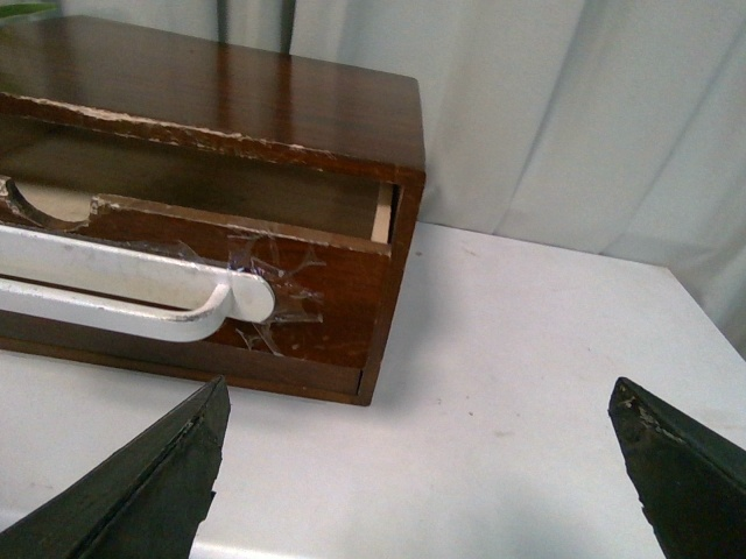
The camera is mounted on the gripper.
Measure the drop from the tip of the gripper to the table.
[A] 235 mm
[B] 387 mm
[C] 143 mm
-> A
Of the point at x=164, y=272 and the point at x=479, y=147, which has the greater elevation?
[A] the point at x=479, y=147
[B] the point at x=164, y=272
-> B
